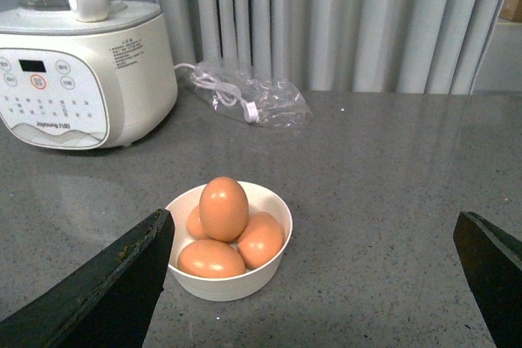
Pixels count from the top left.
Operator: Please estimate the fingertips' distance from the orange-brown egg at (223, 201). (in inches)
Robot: 7.7 in
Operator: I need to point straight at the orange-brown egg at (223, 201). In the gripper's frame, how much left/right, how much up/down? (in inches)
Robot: left by 2.1 in, down by 4.6 in
